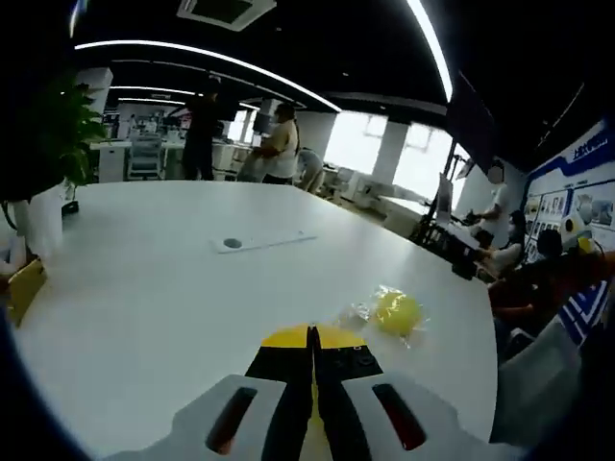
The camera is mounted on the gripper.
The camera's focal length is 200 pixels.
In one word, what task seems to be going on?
Grasping
Quick one: how much further out is the spot at pixel (265, 179) than the spot at pixel (337, 348)? Tell me briefly.
Estimated 2.03 metres.
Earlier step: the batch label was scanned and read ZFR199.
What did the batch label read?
ZFR199
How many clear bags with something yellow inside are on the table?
Just one
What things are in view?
A white table, a clear bag with something yellow in it, a gripper, a plant, office furniture and several people.
Nearer to camera: the point seen at (396, 311), or the spot at pixel (375, 113)? Answer in a sentence.
Pretty sure it's the point seen at (396, 311).
Range to the spot at pixel (161, 93)? Tell me briefly.
Roughly 3.55 metres.
